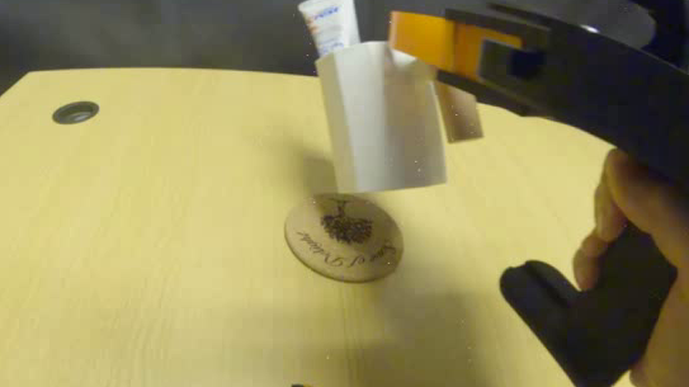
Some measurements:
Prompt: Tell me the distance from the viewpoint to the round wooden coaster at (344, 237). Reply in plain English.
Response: Roughly 31.9 centimeters.

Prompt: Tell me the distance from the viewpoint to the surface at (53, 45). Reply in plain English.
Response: Roughly 50.4 centimeters.

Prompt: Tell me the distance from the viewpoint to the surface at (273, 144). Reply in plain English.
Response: Roughly 41.8 centimeters.

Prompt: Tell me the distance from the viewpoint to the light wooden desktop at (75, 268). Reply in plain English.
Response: Roughly 23.6 centimeters.

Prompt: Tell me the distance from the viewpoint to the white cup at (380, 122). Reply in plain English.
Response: Roughly 23.2 centimeters.

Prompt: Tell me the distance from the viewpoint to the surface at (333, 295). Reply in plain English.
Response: Roughly 28.1 centimeters.

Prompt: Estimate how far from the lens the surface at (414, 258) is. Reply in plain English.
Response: The surface at (414, 258) sits about 33.0 centimeters away.

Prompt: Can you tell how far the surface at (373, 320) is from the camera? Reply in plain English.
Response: It's 27.1 centimeters away.

